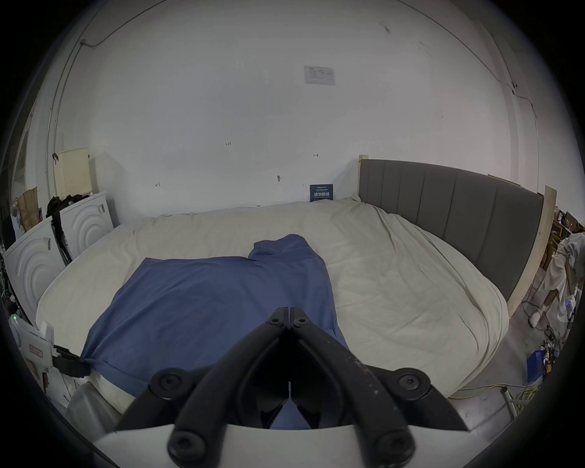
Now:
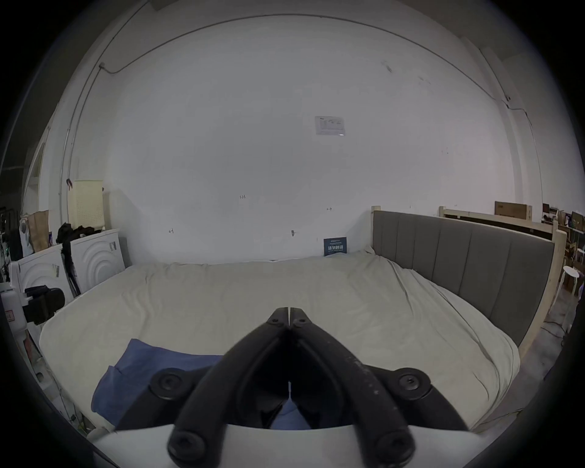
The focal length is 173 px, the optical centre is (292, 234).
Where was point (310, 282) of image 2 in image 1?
[294, 221]
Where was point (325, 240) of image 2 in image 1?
[311, 186]
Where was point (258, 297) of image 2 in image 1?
[241, 234]
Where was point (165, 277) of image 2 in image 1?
[153, 227]
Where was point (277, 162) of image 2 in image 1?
[264, 109]
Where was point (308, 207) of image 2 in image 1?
[295, 153]
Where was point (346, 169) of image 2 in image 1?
[334, 118]
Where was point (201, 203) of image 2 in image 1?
[187, 153]
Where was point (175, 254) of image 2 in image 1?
[163, 207]
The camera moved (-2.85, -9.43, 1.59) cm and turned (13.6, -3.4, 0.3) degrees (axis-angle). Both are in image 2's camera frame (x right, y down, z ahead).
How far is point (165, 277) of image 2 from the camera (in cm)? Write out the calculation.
Match in image 1: (153, 227)
Lens distortion: too large to triangulate
Depth ≈ 86.9 cm
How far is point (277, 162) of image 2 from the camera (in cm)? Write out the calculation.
Match in image 1: (264, 109)
Lens distortion: too large to triangulate
Depth ≈ 113.7 cm
